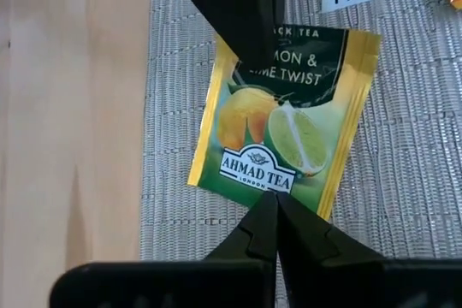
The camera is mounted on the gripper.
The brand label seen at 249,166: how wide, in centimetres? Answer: Approx. 1.7 centimetres
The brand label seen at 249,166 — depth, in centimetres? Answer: Approx. 11.1 centimetres
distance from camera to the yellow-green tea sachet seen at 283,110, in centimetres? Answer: Approx. 10.7 centimetres
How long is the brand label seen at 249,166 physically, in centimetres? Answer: Approx. 3.1 centimetres
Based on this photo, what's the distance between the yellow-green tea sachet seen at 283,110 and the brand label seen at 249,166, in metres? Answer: Approx. 0.026 metres
